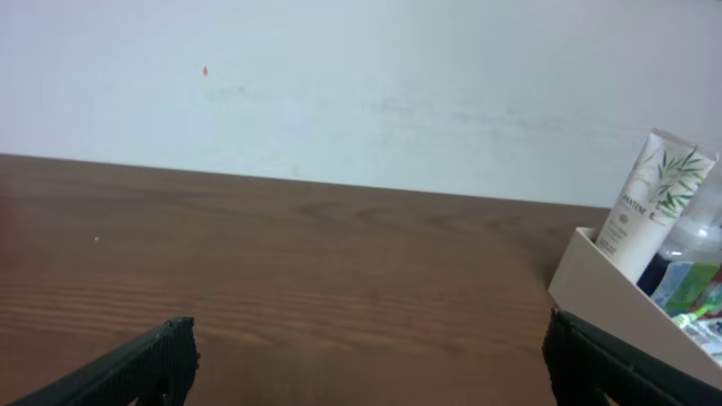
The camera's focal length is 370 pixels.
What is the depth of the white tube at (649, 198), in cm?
32.8
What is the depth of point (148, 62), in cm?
54.0
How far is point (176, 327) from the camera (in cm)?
8.6
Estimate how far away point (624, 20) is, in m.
0.54
